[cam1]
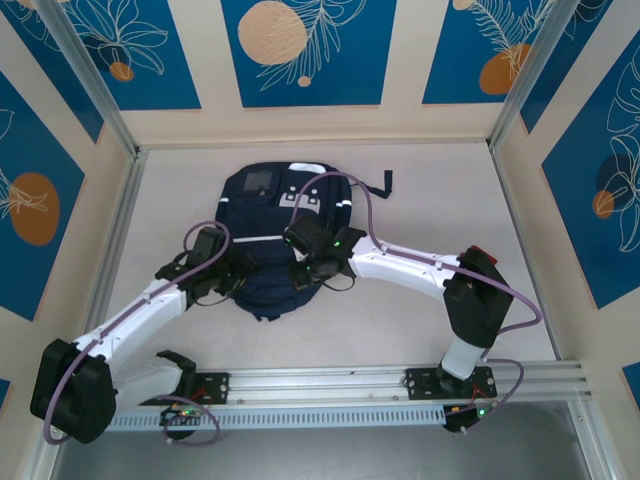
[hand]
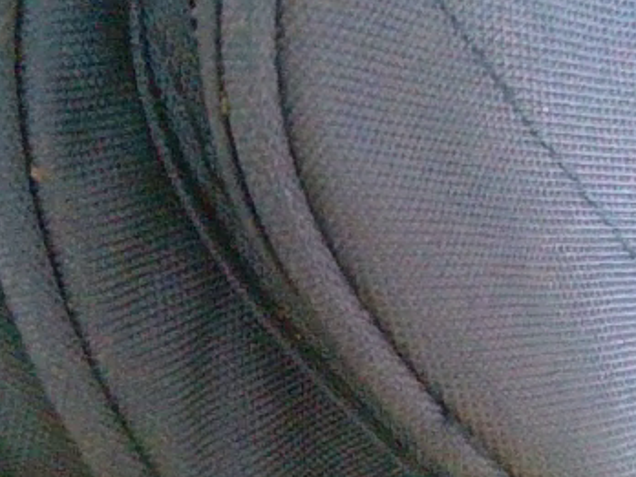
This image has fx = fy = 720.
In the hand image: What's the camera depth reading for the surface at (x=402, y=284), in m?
The surface at (x=402, y=284) has a depth from the camera of 0.079 m.

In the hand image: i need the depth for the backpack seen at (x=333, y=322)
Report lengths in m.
The backpack seen at (x=333, y=322) appears at a camera distance of 0.077 m.

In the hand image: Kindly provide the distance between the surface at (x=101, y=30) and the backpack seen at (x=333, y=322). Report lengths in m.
In the real scene, the surface at (x=101, y=30) and the backpack seen at (x=333, y=322) are separated by 0.039 m, point to point.

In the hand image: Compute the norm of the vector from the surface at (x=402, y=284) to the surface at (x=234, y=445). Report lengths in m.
The distance of the surface at (x=402, y=284) from the surface at (x=234, y=445) is about 0.026 m.

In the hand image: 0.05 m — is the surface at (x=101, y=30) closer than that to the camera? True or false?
False

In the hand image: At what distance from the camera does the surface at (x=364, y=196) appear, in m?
Relative to the camera, the surface at (x=364, y=196) sits at a depth of 0.075 m.

